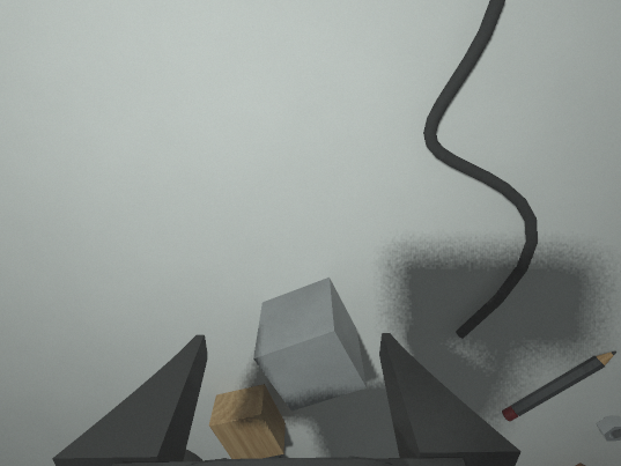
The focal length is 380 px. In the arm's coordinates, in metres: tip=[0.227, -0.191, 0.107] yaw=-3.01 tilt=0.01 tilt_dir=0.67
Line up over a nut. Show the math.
Nut: pixel (613, 428)
Going straight down, the gripper lands at: (297, 239)
Offset right in the image: about 0.264 m
Offset up in the image: about -0.177 m
Image right, in the arm's axes = (cos(yaw), sin(yaw)) = (cos(-3.01), sin(-3.01)) = (-0.991, -0.131)
Image up, in the arm's axes = (-sin(yaw), cos(yaw)) = (0.131, -0.991)
Move = offset right * image right + offset up * image up = 0.264 * (-0.991, -0.131) + (-0.177) * (0.131, -0.991) = (-0.285, 0.141) m
Target = tip + move = (0.227, -0.191) + (-0.285, 0.141) = (-0.058, -0.050) m
Length of the move = sqrt((-0.285)^2 + 0.141^2) = 0.318 m
Already lined up (within 0.02 m)? 0.318 >= 0.02, so no
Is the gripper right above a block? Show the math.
Block: pixel (309, 346)
Going straight down, the gripper lands at: (297, 239)
Offset right in the image: about 0.007 m
Offset up in the image: about -0.041 m
Image right, in the arm's axes = (cos(yaw), sin(yaw)) = (cos(-3.01), sin(-3.01)) = (-0.991, -0.131)
Image up, in the arm's axes = (-sin(yaw), cos(yaw)) = (0.131, -0.991)
Move = offset right * image right + offset up * image up = 0.007 * (-0.991, -0.131) + (-0.041) * (0.131, -0.991) = (-0.012, 0.040) m
Target = tip + move = (0.227, -0.191) + (-0.012, 0.040) = (0.215, -0.151) m
Length of the move = sqrt((-0.012)^2 + 0.040^2) = 0.042 m
Lined up (within 0.02 m)? 0.042 >= 0.02, so no
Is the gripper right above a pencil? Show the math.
Pencil: pixel (557, 385)
Going straight down, the gripper lands at: (297, 239)
Offset right in the image: about 0.204 m
Offset up in the image: about -0.129 m
Image right, in the arm's axes = (cos(yaw), sin(yaw)) = (cos(-3.01), sin(-3.01)) = (-0.991, -0.131)
Image up, in the arm's axes = (-sin(yaw), cos(yaw)) = (0.131, -0.991)
Move = offset right * image right + offset up * image up = 0.204 * (-0.991, -0.131) + (-0.129) * (0.131, -0.991) = (-0.219, 0.101) m
Target = tip + move = (0.227, -0.191) + (-0.219, 0.101) = (0.008, -0.090) m
Length of the move = sqrt((-0.219)^2 + 0.101^2) = 0.241 m
Lined up (within 0.02 m)? 0.241 >= 0.02, so no
